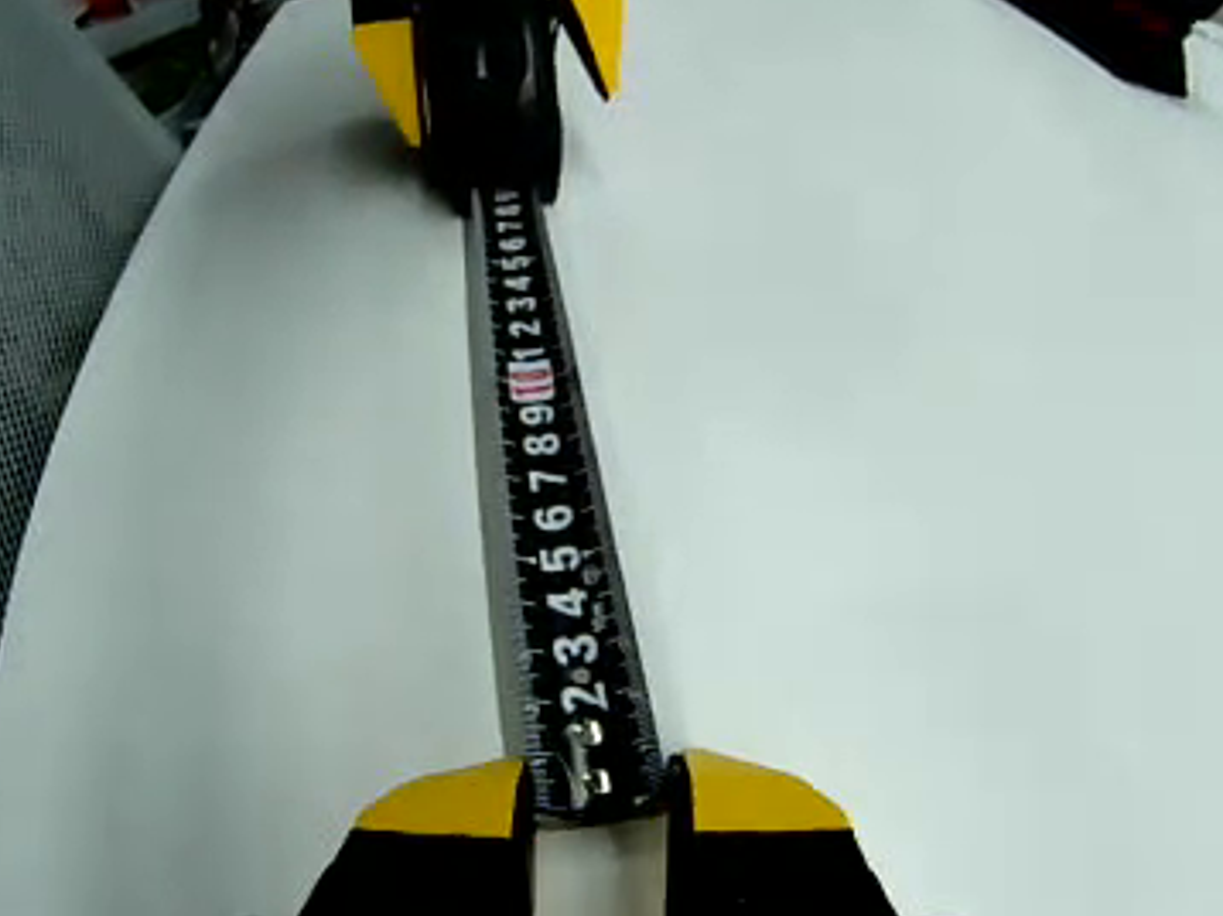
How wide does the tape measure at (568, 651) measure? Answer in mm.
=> ~27mm
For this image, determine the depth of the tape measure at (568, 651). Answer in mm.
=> ~134mm
